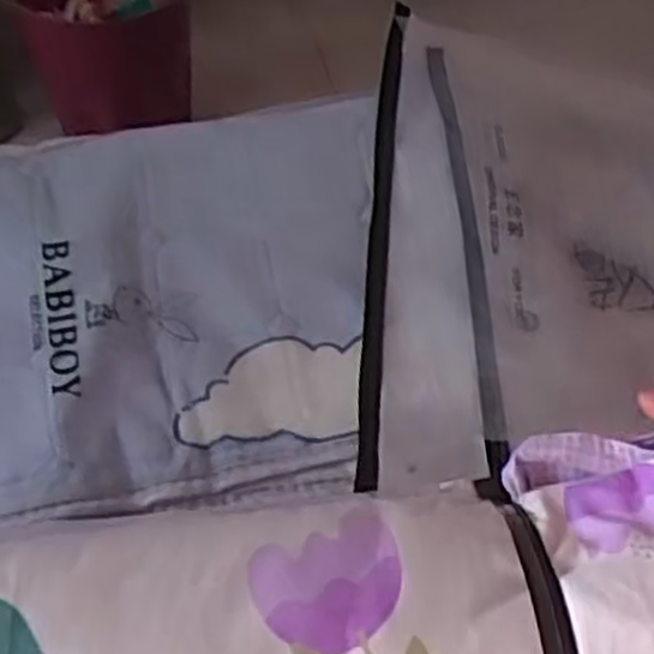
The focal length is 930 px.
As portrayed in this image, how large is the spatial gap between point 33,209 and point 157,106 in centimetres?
84.3

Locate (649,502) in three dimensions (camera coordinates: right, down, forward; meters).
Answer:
(0.127, 0.069, 0.363)

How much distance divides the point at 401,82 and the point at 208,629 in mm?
376

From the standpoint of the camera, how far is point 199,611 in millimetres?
331

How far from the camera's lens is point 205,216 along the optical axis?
54.6 centimetres

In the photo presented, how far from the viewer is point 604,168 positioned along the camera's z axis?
0.59 metres

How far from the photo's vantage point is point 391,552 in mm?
348

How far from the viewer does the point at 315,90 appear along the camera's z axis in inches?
69.80

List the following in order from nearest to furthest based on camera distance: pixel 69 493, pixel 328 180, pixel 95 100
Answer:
pixel 69 493 → pixel 328 180 → pixel 95 100

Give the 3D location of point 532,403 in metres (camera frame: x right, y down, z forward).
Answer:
(0.107, 0.040, 0.482)

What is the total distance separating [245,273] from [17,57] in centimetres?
111.7

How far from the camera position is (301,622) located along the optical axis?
1.071 ft

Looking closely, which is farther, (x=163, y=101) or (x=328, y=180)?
(x=163, y=101)

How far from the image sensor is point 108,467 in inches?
18.42

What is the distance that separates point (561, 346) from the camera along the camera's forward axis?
0.51m

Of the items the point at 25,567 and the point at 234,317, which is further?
the point at 234,317

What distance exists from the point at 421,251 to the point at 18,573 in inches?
10.90

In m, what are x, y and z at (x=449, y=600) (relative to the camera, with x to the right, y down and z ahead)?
(0.043, 0.097, 0.329)

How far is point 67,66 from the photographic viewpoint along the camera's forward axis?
1.28 meters

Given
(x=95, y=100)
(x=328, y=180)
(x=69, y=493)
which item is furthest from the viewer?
(x=95, y=100)

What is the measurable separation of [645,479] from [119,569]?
20.7 cm

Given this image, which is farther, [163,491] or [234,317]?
[234,317]

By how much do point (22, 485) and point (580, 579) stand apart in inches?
10.55
